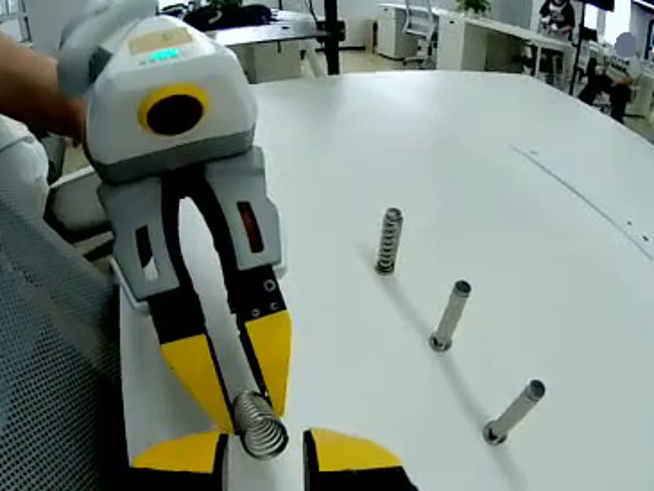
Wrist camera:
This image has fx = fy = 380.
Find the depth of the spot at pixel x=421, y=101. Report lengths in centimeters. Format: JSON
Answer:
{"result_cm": 69.2}
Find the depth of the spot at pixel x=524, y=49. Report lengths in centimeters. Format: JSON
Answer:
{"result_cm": 329.8}
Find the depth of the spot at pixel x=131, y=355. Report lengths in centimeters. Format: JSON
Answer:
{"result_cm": 24.0}
